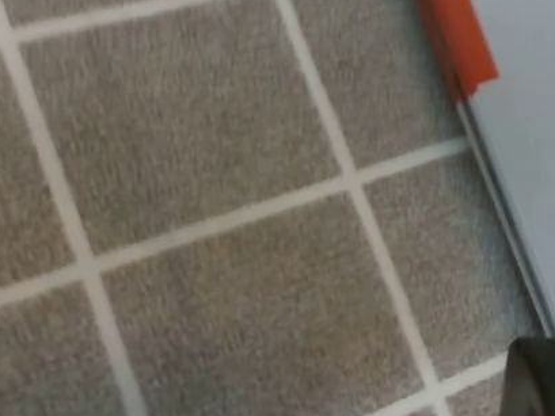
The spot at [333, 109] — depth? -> 0.170 m
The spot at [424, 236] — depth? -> 0.171 m
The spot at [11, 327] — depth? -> 0.138 m
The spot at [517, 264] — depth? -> 0.178 m
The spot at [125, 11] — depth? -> 0.158 m
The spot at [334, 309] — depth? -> 0.160 m
